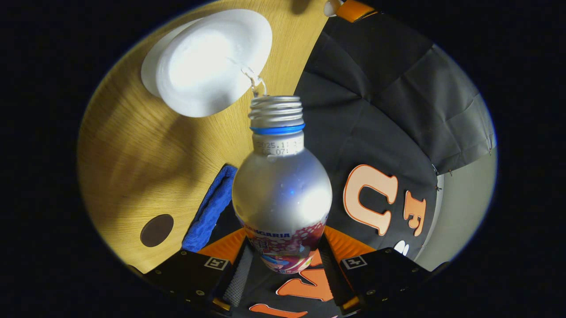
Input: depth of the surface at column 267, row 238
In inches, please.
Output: It's roughly 3.0 inches from the lens.
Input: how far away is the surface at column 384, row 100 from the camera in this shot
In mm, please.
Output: 424 millimetres or so.
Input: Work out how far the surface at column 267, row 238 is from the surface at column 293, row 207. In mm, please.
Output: Estimated: 34 millimetres.
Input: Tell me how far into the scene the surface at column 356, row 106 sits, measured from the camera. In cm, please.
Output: The depth is 45.7 centimetres.
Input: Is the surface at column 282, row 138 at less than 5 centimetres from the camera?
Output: nope
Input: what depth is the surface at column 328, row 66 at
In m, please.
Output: About 0.444 metres from the camera.
